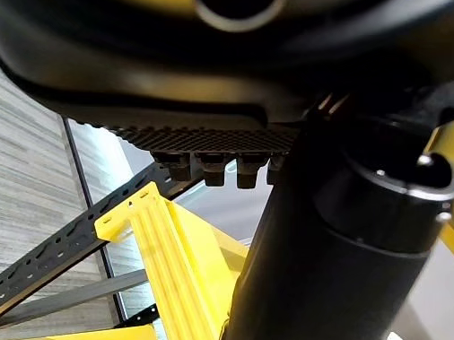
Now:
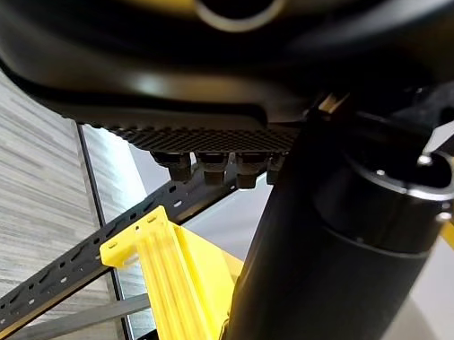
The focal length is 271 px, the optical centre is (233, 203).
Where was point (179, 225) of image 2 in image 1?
[171, 201]
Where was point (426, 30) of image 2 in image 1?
on the gripper
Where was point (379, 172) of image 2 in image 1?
on the gripper
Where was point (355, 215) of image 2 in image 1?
on the gripper
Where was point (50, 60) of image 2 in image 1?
on the gripper
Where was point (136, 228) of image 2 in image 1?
[129, 203]
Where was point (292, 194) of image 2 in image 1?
on the gripper
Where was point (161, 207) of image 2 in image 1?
[153, 183]
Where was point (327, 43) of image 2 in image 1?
on the gripper
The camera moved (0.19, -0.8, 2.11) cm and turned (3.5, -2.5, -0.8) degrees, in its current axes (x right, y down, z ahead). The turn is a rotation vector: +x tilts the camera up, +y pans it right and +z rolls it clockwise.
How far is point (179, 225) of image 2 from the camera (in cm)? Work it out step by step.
Same point in image 1: (171, 201)
Lens distortion: small
Without the rotation = (171, 201) rotated by (-3.5, 2.5, 0.8) degrees = (183, 217)
Parallax in y = 217 − 225 = -8 px, too small to triangulate
Depth ≈ 30.4 cm
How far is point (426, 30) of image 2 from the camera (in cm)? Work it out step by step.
Same point in image 1: it moves with the camera, so can't triangulate
Depth ≈ 3.9 cm
